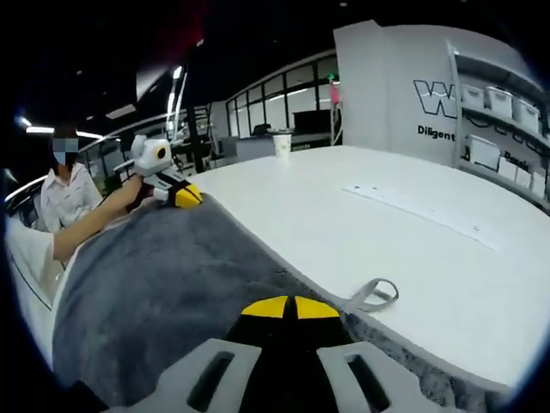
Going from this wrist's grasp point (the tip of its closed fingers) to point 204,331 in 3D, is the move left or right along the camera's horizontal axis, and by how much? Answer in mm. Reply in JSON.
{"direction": "left", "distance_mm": 67}

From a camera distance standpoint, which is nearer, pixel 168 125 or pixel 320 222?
pixel 320 222

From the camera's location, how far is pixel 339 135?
7.964ft

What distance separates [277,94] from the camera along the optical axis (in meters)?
4.07

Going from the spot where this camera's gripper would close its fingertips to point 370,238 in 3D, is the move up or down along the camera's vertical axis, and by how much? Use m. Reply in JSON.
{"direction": "up", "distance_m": 0.030}

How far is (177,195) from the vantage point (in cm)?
28.4

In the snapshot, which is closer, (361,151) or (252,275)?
(252,275)

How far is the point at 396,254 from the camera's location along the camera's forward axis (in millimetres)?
155

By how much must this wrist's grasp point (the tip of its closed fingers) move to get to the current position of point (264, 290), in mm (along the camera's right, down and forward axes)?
(-28, 2, 2)

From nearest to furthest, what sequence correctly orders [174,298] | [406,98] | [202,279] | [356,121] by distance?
[174,298] < [202,279] < [406,98] < [356,121]

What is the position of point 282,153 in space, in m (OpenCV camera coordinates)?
(-0.015, -0.235, 0.666)

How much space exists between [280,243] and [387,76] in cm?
269.0

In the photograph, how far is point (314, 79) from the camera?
307.2 centimetres

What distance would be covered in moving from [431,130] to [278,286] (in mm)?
2580

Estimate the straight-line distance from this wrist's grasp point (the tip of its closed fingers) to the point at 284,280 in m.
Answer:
0.02

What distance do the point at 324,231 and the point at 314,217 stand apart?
35 millimetres

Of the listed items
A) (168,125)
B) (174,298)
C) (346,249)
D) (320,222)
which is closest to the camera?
(174,298)

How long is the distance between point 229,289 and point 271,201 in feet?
0.60

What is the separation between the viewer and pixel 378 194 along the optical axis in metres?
0.29

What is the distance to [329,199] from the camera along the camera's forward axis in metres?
0.29

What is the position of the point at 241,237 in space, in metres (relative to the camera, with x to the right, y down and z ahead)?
(-0.050, 0.025, 0.197)

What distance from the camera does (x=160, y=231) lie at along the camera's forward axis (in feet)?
0.73

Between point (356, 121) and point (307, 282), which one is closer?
point (307, 282)

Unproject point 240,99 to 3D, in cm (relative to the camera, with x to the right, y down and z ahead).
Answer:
(-162.3, -408.8, 532.5)

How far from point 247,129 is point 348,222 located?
631.8cm

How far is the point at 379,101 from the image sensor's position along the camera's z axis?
184.4 cm

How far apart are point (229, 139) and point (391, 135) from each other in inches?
194.00
